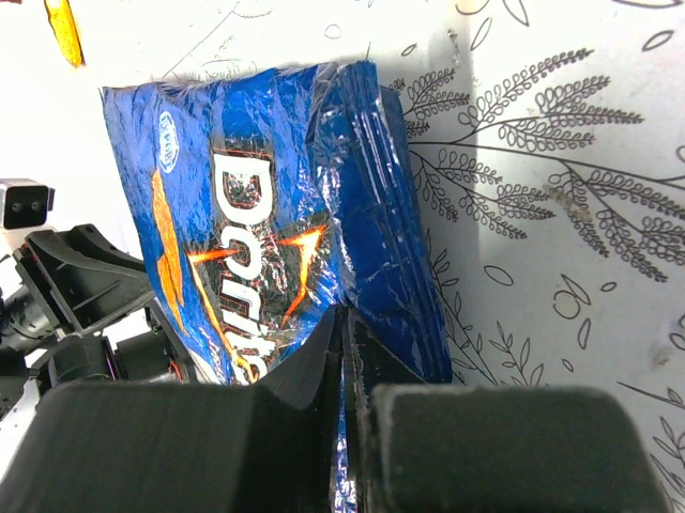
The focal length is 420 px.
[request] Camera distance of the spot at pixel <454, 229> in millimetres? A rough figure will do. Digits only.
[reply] 106
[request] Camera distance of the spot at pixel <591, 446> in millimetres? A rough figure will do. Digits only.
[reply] 30
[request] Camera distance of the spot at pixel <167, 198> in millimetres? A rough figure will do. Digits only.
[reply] 226
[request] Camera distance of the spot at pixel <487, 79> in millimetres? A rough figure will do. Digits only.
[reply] 87
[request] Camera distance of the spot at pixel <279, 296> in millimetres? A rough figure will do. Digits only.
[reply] 166
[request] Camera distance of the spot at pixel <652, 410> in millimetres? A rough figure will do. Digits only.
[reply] 79
